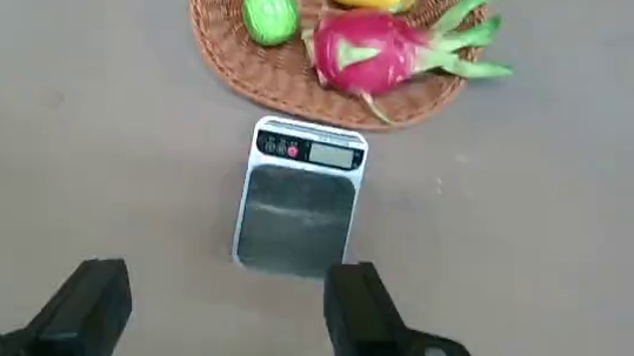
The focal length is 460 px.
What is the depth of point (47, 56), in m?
0.609
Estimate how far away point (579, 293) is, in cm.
61.6
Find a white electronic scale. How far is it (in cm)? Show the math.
Location: (306, 167)
Opposite edges: (243, 188), (353, 209)
Size in the image = √((353 - 243)² + (209 - 188)²) = 112 px
Physical size ≈ 14.4 cm
Distance from the camera = focal length · physical size / size in the image = 460 · 14.4 / 112 = 59.1 cm
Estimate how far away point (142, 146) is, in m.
0.615
